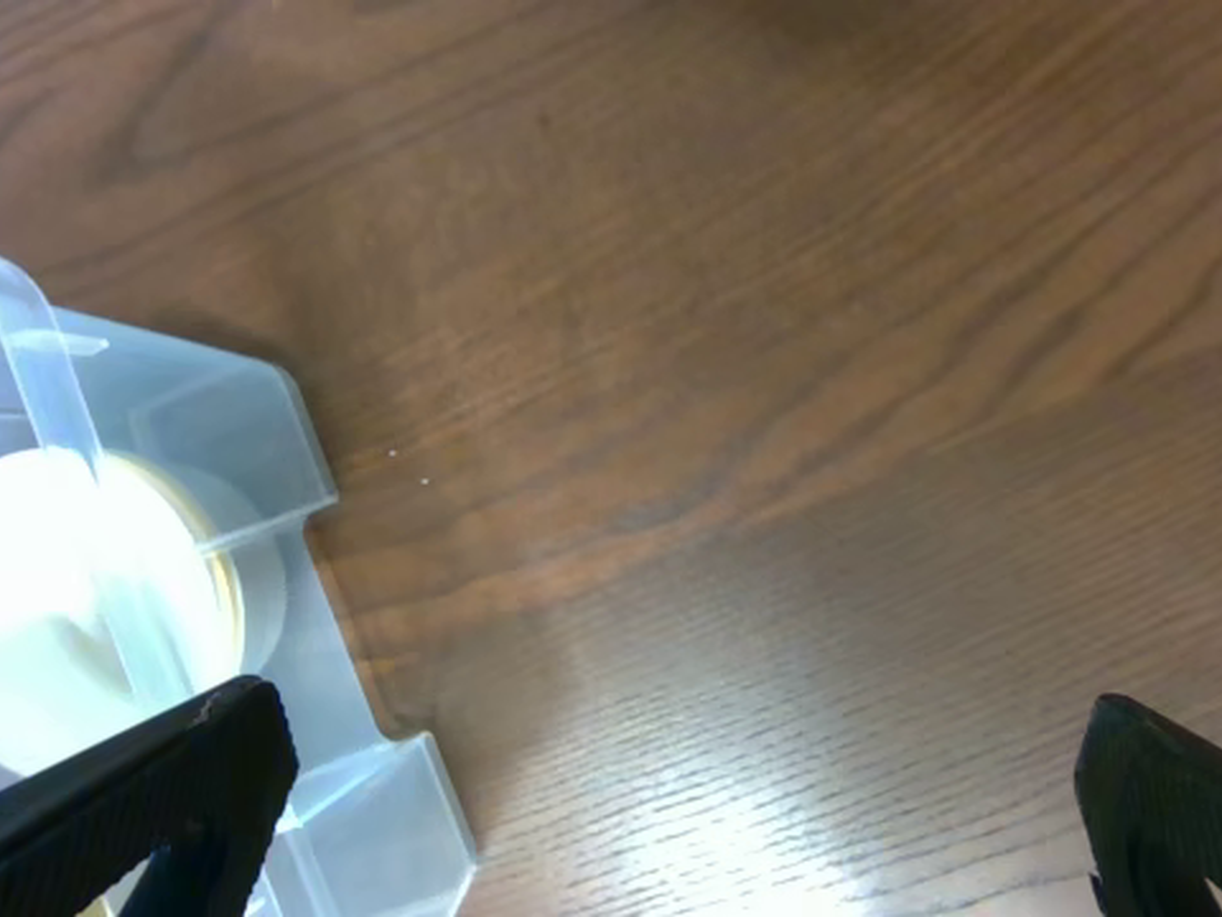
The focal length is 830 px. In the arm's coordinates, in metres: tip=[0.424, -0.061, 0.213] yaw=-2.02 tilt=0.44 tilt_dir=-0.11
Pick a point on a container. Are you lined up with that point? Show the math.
Container: pixel (100, 482)
Where the gripper would land: (765, 537)
Error right in the picture ≈ -0.166 m
Error up in the picture ≈ 0.024 m
Picture right, in the arm's axes = (cos(yaw), sin(yaw)) = (cos(-2.02), sin(-2.02)) = (-0.434, -0.901)
Picture up, in the arm's axes = (-sin(yaw), cos(yaw)) = (0.901, -0.434)
Move = error right · picture right + error up · picture up = -0.166 · (-0.434, -0.901) + 0.024 · (0.901, -0.434) = (0.094, 0.139) m
New position = tip + move = (0.424, -0.061) + (0.094, 0.139) = (0.518, 0.078) m
Distance to move = √(0.094² + 0.139²) = 0.168 m
Lined up (within 0.02 m)? 0.168 ≥ 0.02, so no
